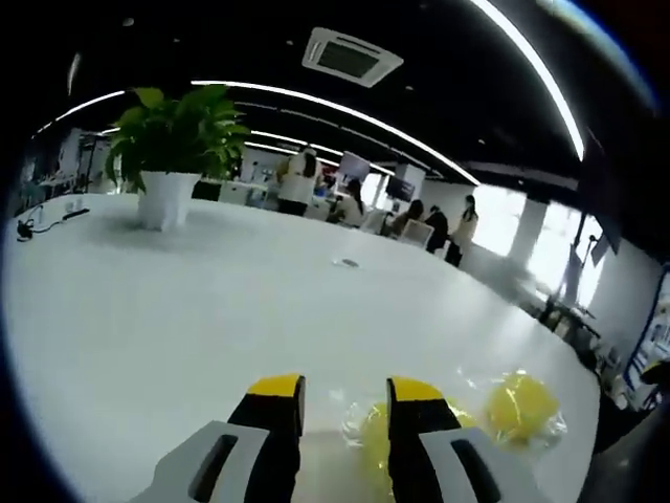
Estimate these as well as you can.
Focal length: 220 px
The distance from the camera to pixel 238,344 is 17.6 cm.
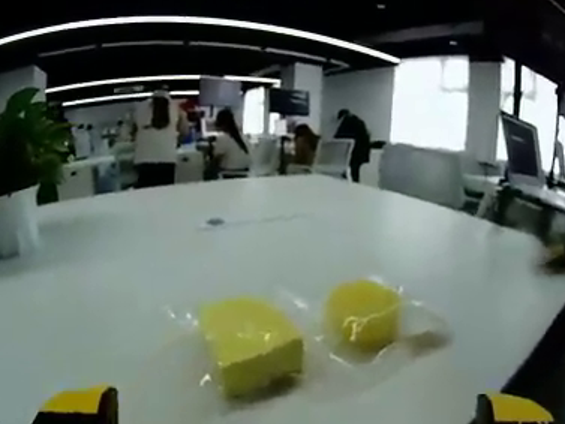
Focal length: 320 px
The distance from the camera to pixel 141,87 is 584.3 cm.
